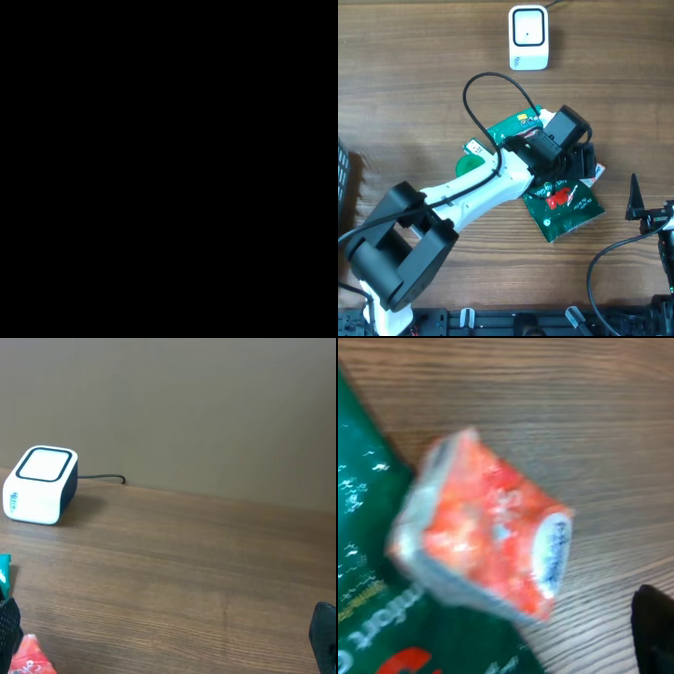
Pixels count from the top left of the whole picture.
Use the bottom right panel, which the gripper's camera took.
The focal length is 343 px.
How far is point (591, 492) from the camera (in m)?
0.194
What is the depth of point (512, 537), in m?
0.133
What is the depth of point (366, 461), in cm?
12.7
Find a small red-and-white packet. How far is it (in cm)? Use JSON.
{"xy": [484, 545], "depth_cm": 12.5}
